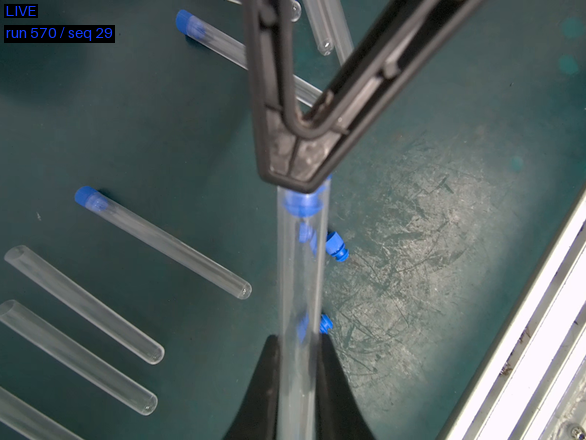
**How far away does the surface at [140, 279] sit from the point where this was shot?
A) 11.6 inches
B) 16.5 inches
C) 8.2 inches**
C

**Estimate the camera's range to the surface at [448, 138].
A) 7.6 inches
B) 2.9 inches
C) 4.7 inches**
A

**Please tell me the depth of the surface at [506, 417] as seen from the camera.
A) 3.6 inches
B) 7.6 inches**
B

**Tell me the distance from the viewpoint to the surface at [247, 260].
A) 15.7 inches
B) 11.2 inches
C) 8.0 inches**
C

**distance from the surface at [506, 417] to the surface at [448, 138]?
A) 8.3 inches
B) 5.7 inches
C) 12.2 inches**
A

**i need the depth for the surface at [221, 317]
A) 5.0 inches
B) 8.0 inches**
B

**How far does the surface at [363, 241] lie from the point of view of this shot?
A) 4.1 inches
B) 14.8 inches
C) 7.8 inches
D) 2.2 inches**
C

